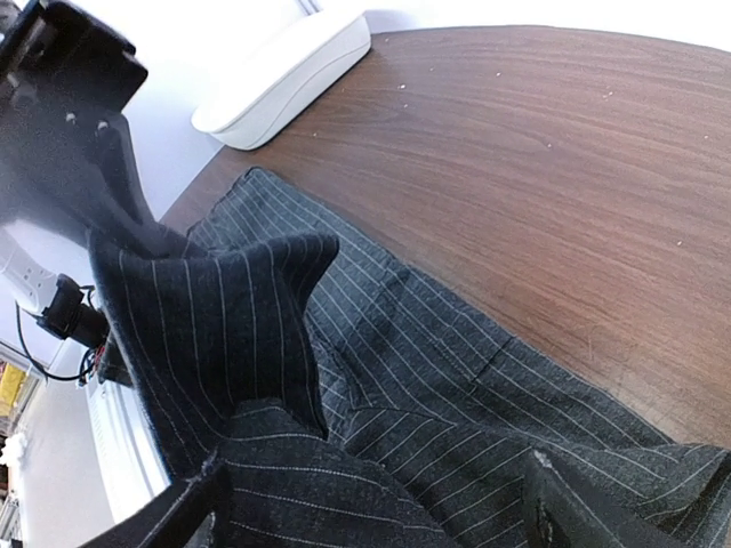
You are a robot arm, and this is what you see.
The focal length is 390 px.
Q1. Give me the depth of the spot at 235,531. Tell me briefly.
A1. The depth of the spot at 235,531 is 8.8 cm.

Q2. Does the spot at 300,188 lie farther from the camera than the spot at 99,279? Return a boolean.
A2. True

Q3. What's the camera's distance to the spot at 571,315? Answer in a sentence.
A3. Relative to the camera, the spot at 571,315 sits at a depth of 22.9 cm.

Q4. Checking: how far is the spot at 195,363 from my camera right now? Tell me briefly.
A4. The spot at 195,363 sits 12.0 cm from the camera.

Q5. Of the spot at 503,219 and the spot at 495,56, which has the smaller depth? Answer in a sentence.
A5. Between the spot at 503,219 and the spot at 495,56, the one closer to the camera is the spot at 503,219.

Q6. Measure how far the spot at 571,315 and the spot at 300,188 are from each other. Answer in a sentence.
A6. Going straight from the spot at 571,315 to the spot at 300,188 covers 34.6 cm.

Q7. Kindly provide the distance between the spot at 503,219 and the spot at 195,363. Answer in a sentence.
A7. The distance separating the spot at 503,219 and the spot at 195,363 is roughly 25.2 cm.

